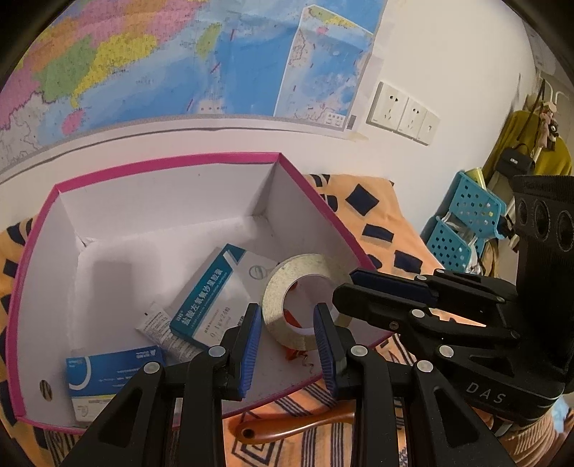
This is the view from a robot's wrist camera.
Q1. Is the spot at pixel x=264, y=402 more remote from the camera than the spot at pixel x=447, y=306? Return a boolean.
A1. False

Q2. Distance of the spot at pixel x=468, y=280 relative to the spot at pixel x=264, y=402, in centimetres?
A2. 15.2

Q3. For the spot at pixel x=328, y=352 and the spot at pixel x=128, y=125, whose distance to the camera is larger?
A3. spot at pixel x=128, y=125

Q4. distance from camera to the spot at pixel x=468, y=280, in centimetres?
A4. 11.7

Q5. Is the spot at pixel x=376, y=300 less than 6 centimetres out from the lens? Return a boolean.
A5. False

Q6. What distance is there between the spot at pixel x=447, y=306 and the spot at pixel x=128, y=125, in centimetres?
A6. 35.7

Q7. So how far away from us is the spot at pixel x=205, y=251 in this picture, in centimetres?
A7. 26.3

